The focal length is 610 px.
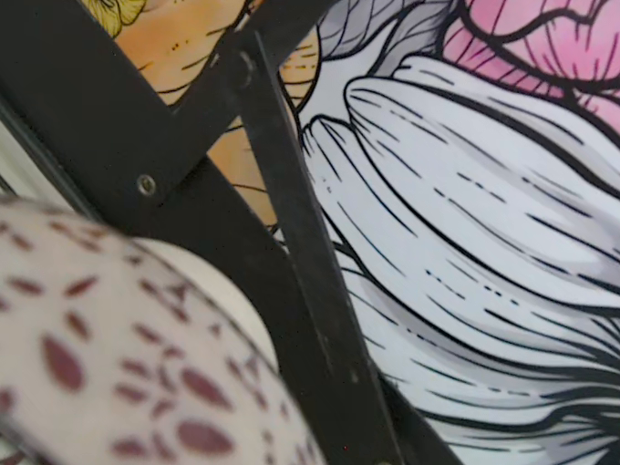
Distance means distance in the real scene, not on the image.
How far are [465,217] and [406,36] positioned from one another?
0.06 m

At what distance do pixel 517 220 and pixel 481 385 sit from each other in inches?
2.24

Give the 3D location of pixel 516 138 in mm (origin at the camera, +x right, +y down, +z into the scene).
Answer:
(62, -26, 180)

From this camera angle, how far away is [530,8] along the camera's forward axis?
0.548 ft

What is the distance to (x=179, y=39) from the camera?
8.88 inches

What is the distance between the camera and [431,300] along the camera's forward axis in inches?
8.29

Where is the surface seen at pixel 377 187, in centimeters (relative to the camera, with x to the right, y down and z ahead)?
(2.3, -1.4, 20.7)

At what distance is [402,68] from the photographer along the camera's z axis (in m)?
0.19

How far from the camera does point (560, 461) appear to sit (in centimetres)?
20.6

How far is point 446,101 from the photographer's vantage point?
0.19 meters

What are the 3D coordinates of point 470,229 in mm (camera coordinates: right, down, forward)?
(52, -1, 196)

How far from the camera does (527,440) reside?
210 millimetres

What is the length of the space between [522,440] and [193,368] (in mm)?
179

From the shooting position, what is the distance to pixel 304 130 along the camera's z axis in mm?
213

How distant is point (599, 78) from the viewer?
16.5 centimetres
